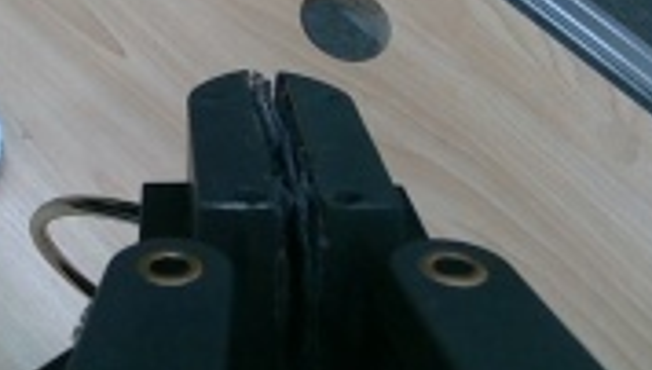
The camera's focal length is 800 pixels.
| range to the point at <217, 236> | 82 millimetres. |
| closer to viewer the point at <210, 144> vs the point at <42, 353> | The point at <210, 144>. |
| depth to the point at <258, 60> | 395 millimetres. |
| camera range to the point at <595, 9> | 1350 millimetres. |
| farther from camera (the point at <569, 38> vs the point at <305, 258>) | The point at <569, 38>. |
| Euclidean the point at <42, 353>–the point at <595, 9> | 1224 millimetres. |
